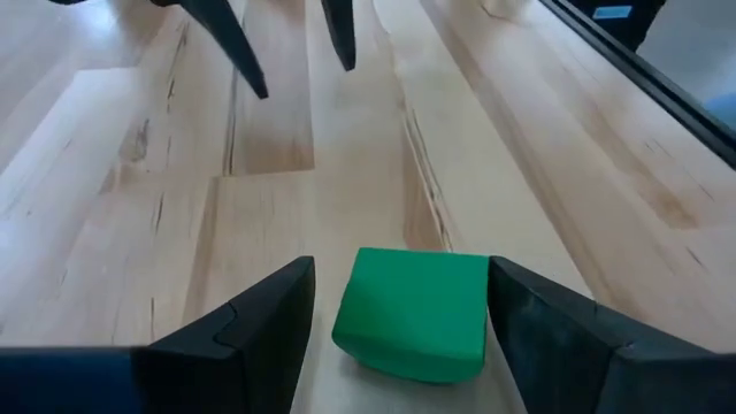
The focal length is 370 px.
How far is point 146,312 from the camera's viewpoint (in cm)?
11.4

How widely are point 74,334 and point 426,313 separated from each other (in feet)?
0.340

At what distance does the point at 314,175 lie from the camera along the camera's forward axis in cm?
15.6

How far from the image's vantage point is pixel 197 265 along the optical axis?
126 millimetres

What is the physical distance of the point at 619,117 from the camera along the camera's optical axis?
18.7 cm

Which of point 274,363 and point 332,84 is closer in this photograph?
point 274,363

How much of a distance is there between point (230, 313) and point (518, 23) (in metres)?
0.279

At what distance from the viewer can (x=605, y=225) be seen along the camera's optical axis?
0.459 feet

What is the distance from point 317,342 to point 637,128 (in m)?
0.182

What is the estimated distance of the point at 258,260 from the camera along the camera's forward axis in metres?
0.128

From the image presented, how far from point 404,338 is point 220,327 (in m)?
0.044

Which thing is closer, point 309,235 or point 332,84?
point 309,235

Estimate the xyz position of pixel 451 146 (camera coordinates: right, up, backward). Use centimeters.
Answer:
(3.7, 2.9, -17.0)

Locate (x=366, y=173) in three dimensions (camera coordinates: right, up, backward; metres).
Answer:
(-0.002, 0.016, -0.157)

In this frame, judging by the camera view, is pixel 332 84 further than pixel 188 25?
No

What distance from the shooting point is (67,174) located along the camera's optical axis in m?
0.154

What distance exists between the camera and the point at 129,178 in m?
0.153

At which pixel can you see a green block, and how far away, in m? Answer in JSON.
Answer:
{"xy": [415, 313], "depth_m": 0.094}
